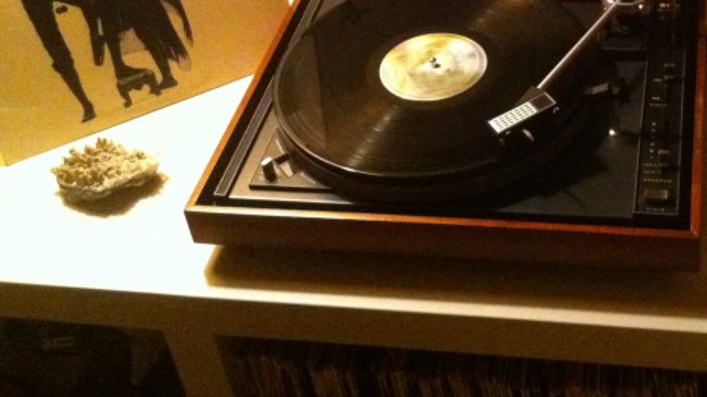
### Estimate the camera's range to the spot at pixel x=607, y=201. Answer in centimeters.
145 cm

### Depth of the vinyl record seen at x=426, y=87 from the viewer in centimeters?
154 cm

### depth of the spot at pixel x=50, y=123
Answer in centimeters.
166 cm

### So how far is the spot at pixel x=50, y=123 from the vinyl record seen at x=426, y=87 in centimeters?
38 cm

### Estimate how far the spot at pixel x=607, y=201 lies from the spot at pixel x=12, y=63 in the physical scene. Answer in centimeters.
58 cm

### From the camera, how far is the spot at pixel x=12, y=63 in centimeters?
163 cm

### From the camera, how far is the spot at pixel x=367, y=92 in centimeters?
153 cm

